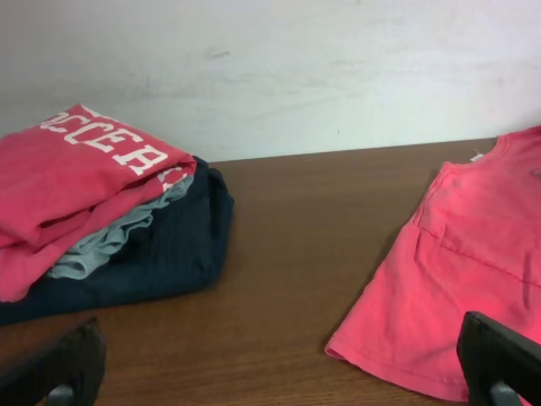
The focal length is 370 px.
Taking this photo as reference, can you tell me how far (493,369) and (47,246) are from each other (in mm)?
317

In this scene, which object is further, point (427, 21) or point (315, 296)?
point (427, 21)

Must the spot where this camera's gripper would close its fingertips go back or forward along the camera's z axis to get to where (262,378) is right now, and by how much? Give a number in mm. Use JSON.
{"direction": "forward", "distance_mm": 176}

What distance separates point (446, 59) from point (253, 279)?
46.5cm

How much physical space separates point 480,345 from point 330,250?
1.027 ft

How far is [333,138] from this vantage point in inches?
24.48

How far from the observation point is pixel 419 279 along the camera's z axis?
341mm

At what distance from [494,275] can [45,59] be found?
63.9 centimetres

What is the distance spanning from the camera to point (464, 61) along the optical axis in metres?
0.565

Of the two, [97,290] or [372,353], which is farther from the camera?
[97,290]

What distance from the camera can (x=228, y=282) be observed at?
363 millimetres

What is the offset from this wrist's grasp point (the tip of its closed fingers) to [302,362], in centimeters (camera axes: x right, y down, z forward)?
(2.2, 8.8, 18.4)

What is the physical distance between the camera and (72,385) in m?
0.084

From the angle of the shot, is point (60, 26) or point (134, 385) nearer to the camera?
point (134, 385)

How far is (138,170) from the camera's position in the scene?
365 millimetres

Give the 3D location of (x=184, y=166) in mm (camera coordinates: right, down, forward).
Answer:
(-99, -42, 426)

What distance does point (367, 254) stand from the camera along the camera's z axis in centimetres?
38.4

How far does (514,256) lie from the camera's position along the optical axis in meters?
0.357

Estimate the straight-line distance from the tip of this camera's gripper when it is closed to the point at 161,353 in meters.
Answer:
0.237

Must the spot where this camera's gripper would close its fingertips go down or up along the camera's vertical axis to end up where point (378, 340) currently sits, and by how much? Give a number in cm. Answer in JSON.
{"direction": "down", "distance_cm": 7.5}

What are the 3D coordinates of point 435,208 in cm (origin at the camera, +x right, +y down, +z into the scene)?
(20.1, 0.6, 43.7)

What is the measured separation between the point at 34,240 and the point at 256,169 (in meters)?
0.356

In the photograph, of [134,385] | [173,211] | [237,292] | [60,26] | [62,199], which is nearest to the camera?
[134,385]

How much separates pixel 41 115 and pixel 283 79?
1.255ft

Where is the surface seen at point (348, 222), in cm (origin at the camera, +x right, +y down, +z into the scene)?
(9.5, 2.4, 43.8)

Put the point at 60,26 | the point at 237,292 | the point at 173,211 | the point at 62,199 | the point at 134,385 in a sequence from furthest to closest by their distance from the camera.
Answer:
the point at 60,26 → the point at 173,211 → the point at 237,292 → the point at 62,199 → the point at 134,385

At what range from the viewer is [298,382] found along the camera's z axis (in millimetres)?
265
